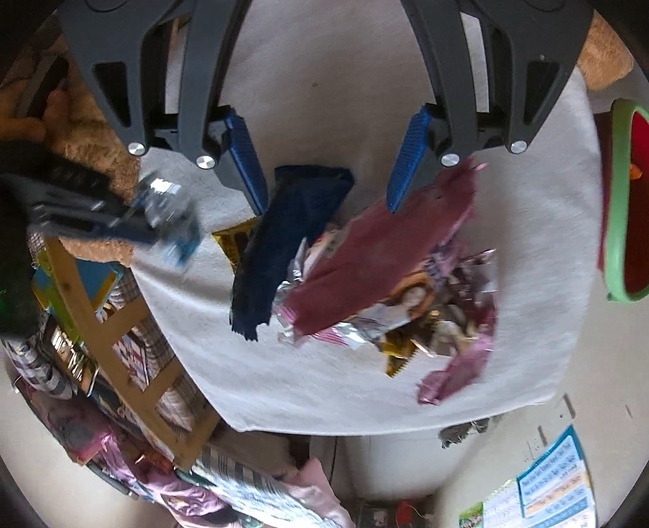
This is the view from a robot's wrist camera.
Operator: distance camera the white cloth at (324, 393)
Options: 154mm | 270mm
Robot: 270mm
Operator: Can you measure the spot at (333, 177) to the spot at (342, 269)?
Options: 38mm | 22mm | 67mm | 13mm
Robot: 67mm
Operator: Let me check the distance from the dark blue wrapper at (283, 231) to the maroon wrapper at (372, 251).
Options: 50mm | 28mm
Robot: 50mm
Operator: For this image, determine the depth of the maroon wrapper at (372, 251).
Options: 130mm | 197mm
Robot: 130mm
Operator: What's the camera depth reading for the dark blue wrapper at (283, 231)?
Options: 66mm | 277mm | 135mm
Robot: 135mm
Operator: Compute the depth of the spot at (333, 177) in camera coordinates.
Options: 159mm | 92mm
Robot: 159mm
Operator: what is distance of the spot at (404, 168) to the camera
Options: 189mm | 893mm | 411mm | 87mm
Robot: 87mm
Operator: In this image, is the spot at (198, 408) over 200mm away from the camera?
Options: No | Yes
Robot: Yes
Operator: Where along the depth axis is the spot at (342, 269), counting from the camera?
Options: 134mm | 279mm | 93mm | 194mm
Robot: 134mm
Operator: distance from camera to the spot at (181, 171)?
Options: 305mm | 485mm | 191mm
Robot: 191mm
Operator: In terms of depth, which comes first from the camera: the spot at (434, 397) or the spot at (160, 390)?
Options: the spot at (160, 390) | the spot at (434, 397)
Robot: the spot at (434, 397)
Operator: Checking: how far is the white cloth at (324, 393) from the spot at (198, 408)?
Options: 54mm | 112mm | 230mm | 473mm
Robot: 473mm
